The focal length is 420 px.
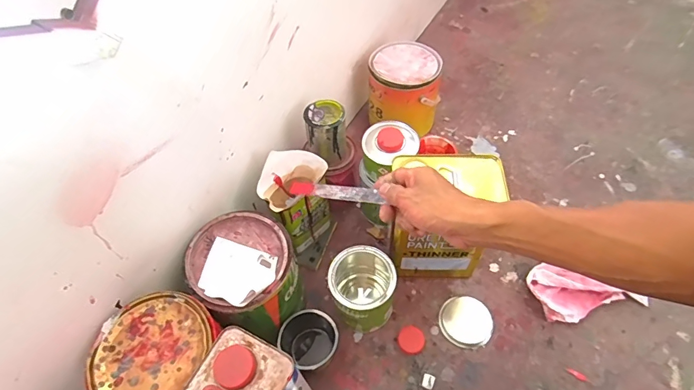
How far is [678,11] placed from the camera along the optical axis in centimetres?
123.5

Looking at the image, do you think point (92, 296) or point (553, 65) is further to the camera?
point (553, 65)

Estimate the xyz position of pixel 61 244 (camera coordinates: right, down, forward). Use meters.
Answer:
(-0.322, 0.056, 0.472)

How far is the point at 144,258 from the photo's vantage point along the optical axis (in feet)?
1.959

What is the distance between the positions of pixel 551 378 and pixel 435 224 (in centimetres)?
45.4

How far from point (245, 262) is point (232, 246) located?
37mm

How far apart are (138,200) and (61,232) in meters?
0.100

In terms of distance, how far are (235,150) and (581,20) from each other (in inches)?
43.90

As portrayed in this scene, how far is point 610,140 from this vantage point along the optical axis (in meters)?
0.961

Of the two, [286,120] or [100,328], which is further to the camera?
[286,120]

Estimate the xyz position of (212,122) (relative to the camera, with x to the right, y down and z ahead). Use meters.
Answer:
(-0.197, -0.107, 0.612)

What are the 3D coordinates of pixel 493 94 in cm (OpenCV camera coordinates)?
(37.5, -25.7, 106.8)

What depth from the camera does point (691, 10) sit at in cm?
123.3

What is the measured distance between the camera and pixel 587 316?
0.747 meters

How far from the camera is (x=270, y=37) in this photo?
642 mm

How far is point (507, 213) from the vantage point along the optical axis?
41.5 centimetres

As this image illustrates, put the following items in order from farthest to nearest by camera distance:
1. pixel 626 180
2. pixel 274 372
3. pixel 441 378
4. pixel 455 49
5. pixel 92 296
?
pixel 455 49 → pixel 626 180 → pixel 441 378 → pixel 92 296 → pixel 274 372

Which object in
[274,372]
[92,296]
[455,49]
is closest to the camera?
[274,372]

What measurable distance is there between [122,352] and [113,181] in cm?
23.2

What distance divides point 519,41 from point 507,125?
13.73 inches

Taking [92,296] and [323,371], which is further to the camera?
[323,371]

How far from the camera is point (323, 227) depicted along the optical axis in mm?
857

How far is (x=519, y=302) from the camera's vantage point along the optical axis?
2.535 feet
